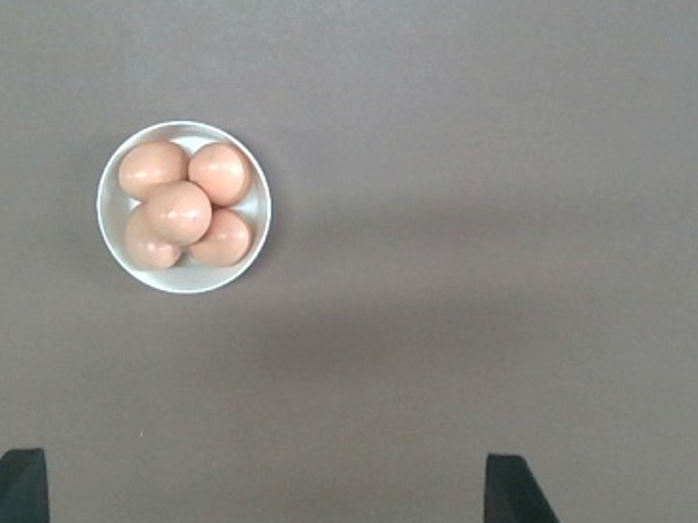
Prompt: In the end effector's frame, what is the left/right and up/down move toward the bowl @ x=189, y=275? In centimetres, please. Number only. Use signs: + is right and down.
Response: -8.1, 3.5

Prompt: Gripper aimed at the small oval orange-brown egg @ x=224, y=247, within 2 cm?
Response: No

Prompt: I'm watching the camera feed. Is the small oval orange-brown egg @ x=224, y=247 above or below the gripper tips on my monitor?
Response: Above

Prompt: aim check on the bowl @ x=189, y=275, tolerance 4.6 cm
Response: No

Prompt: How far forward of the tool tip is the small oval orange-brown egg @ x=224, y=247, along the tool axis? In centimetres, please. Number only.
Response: 35.1

